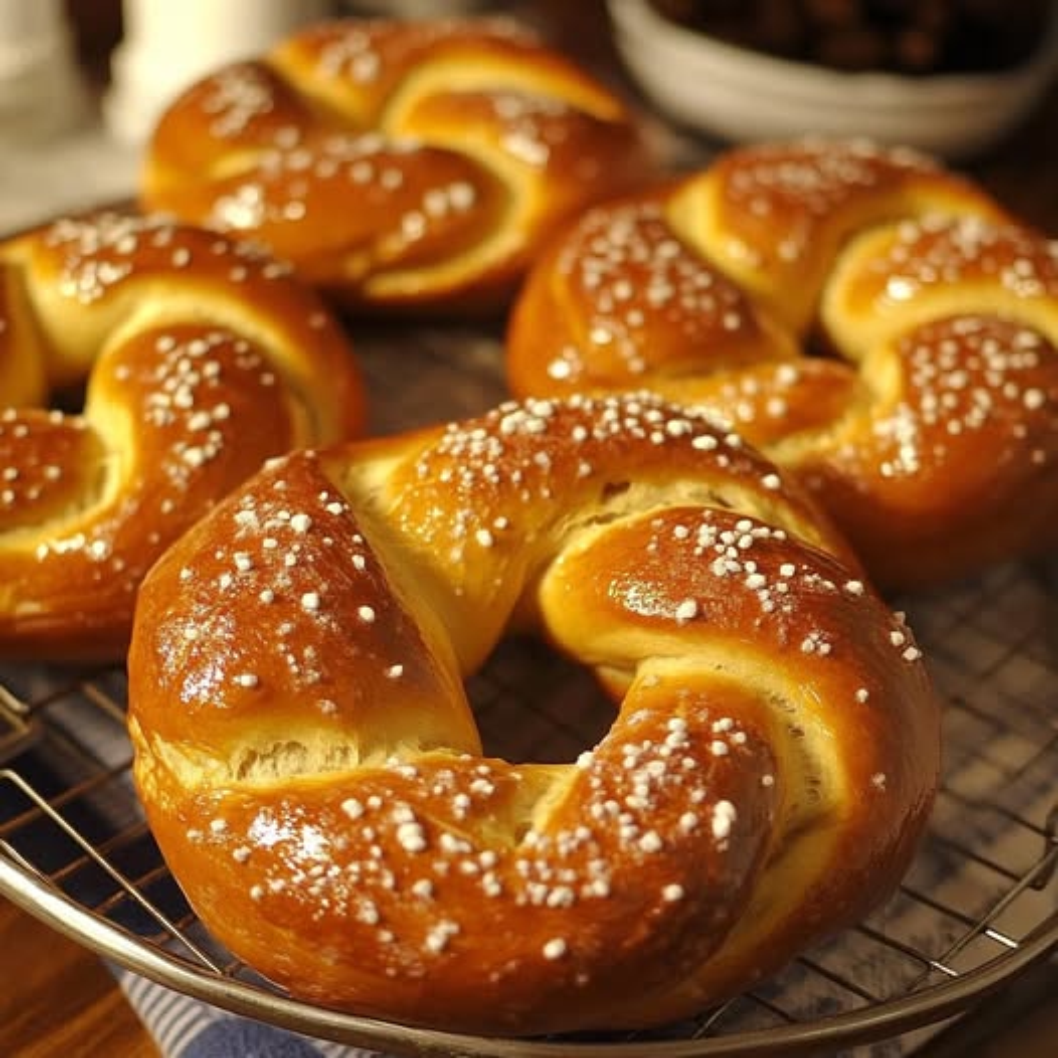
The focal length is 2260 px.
How far does the camera sit from the soft pretzel at x=467, y=835?
[a] 335mm [b] 550mm [c] 1480mm [d] 902mm
Answer: a
depth from camera for point x=727, y=314
[a] 450mm [b] 816mm
Answer: a
Would you say point x=674, y=521 is behind point x=767, y=348, depth-wise, from the camera's view?
[a] Yes [b] No
Answer: b
Where along the depth axis is point x=640, y=469, counting from the camera?
[a] 225mm [b] 129mm [c] 392mm [d] 682mm
Answer: c
If I drew a straight line from the soft pretzel at x=467, y=835 to point x=727, y=314, how long would it be?
[a] 248mm [b] 404mm [c] 656mm [d] 153mm
Answer: d
Estimate, in the real 3D scene, the distance from point x=640, y=469 to point x=674, y=521.
[a] 28mm [b] 16mm
Answer: b
